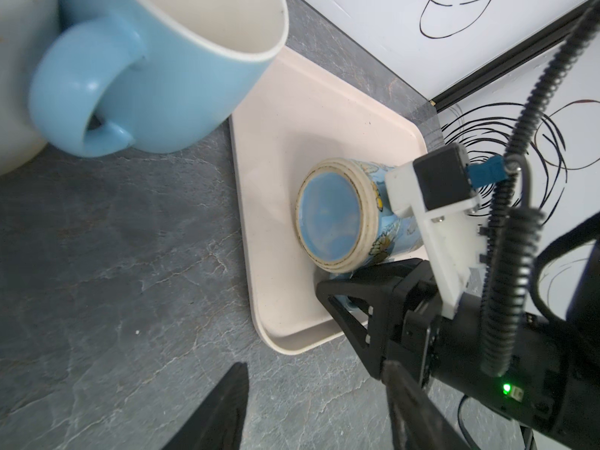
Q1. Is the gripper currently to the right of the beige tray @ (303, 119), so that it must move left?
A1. Yes

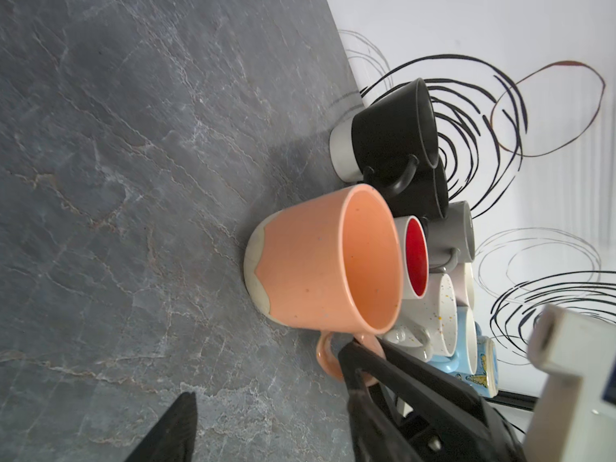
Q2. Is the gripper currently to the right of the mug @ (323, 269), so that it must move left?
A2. No

